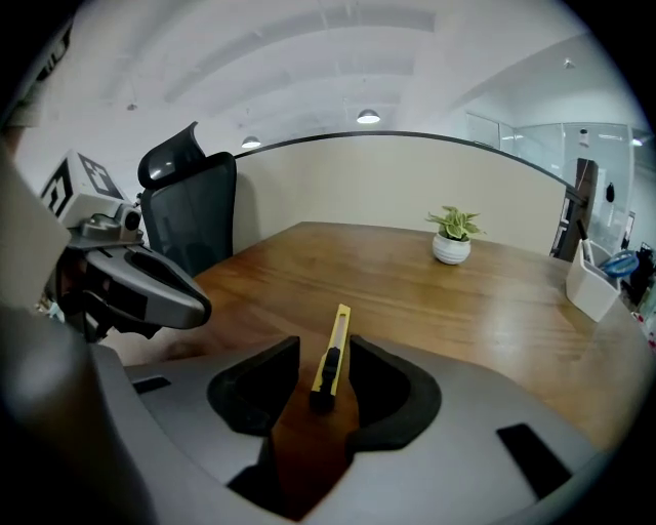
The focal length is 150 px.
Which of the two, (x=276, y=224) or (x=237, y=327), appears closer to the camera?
(x=237, y=327)

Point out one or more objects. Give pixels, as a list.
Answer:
- utility knife [330, 352]

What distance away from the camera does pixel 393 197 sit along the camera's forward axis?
1.409ft

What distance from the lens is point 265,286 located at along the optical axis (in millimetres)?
208

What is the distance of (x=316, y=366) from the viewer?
10.8 cm

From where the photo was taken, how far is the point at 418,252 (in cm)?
25.5

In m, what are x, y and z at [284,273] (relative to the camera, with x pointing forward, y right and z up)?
(0.235, -0.067, -0.022)

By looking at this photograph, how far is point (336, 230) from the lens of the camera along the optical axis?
404mm

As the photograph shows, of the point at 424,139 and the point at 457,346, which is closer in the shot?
the point at 457,346

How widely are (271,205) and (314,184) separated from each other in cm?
17.4

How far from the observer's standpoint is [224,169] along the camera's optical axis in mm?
387

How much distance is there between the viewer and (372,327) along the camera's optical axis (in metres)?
0.14

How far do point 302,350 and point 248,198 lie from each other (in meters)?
0.57

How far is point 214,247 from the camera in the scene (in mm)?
454

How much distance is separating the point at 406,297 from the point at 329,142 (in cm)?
46.3

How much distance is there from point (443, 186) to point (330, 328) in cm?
52.4

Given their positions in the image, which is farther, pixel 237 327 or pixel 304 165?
pixel 304 165

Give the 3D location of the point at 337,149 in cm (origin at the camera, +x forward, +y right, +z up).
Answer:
(40.0, 3.1, 32.4)
